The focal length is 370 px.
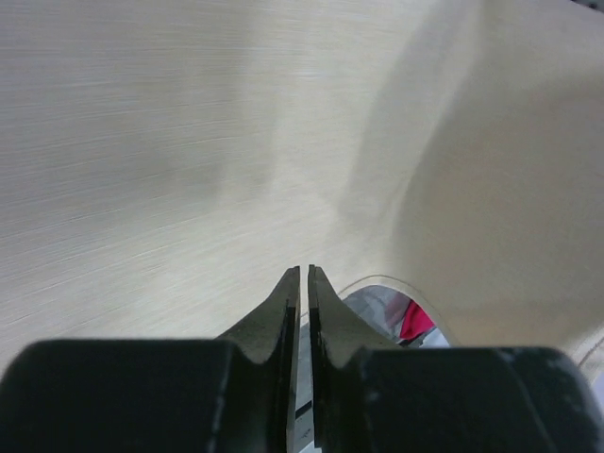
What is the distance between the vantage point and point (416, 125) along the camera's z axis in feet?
0.808

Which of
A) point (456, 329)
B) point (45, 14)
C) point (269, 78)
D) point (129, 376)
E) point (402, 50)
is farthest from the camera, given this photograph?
point (456, 329)

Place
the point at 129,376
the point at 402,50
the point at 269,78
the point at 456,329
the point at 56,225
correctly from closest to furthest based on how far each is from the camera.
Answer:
the point at 129,376, the point at 56,225, the point at 269,78, the point at 402,50, the point at 456,329

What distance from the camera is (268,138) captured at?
0.165 meters

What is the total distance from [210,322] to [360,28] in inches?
6.74

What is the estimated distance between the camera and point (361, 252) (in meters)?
0.298

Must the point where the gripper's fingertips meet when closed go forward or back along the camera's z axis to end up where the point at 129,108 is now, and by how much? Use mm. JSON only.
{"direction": "back", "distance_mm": 32}

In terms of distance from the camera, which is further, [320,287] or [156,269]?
[156,269]

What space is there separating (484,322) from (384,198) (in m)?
0.107

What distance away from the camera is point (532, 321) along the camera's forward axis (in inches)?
8.53

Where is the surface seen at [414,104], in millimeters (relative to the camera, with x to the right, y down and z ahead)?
(68, -78, 233)

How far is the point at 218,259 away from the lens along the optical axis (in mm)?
186

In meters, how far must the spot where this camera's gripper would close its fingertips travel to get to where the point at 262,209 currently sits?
0.053

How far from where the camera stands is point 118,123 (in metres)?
0.118

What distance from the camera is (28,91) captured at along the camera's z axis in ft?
0.320

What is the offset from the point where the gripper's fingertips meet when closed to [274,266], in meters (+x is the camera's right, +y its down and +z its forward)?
(-0.019, 0.005, 0.076)

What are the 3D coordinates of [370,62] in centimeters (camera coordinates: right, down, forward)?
(3.2, -8.3, 18.5)

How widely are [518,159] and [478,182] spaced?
0.028 meters

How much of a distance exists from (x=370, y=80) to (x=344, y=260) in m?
0.139

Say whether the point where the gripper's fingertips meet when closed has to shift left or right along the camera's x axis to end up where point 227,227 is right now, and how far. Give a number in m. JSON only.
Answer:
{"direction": "left", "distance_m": 0.037}

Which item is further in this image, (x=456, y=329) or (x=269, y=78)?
(x=456, y=329)

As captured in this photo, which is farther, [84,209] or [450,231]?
[450,231]

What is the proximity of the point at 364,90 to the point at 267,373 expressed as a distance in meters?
0.177

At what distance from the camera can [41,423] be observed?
0.096 ft

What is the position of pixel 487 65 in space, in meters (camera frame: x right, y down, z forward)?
(0.115, -0.104, 0.234)

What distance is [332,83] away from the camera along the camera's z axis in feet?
0.571

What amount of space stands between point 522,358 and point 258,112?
14.0 cm
